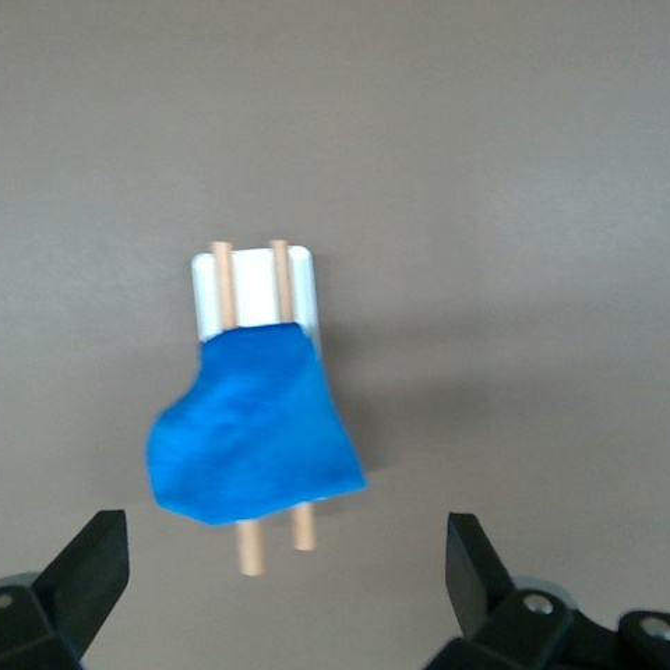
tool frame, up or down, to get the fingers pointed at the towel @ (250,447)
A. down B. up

A.

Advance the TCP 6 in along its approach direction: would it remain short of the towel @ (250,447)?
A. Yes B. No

A.

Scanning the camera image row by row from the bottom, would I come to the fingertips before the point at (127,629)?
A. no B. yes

A.

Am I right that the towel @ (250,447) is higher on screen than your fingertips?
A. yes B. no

A.

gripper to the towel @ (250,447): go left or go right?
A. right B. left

B.

